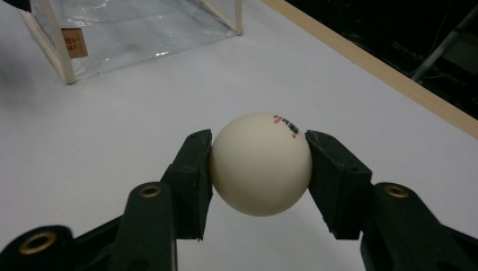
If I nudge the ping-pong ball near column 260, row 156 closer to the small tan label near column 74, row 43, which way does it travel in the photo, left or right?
left
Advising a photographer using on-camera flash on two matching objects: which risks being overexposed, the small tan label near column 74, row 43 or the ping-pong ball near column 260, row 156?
the ping-pong ball
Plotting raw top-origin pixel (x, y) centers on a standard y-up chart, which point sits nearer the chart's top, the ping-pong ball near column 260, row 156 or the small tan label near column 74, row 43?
the ping-pong ball
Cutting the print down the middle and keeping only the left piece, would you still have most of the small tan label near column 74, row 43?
yes
